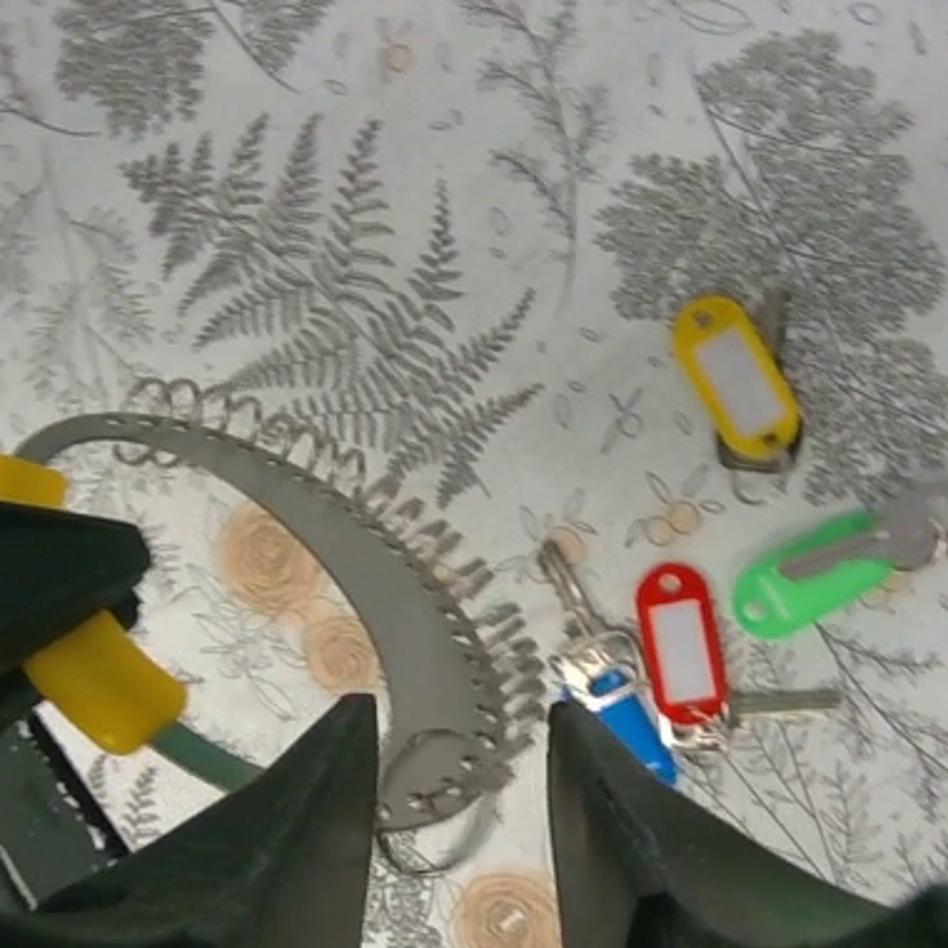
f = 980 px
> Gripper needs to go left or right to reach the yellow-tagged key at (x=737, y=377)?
Confirmed: right.
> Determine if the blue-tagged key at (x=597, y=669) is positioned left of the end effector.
no
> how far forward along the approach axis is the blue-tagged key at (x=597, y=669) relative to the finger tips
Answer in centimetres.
About 9.4 centimetres.
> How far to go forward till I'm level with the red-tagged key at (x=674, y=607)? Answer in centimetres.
About 10.3 centimetres along the axis.
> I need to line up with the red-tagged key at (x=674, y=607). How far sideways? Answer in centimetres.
6.3 centimetres to the right to line up with the red-tagged key at (x=674, y=607).
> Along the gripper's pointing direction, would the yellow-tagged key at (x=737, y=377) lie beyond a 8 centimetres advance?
yes
